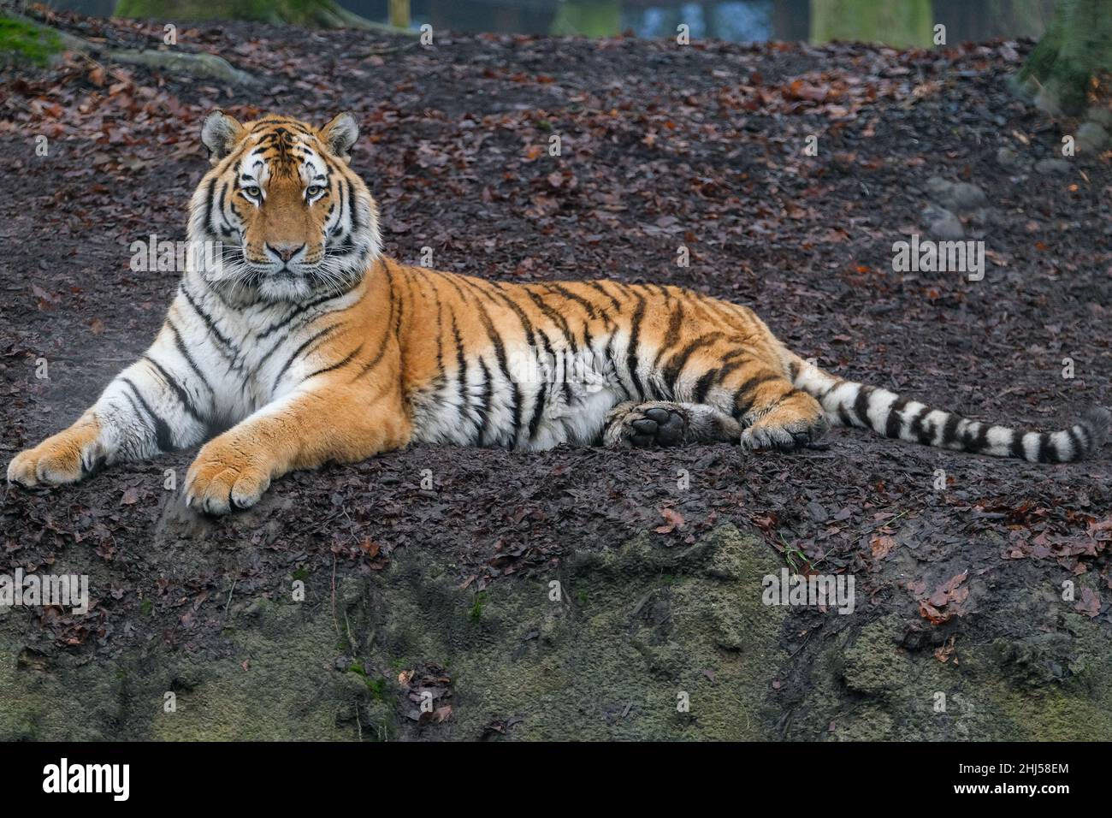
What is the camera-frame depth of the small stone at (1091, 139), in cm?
990.6
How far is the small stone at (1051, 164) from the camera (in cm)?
971.1
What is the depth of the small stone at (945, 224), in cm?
902.3
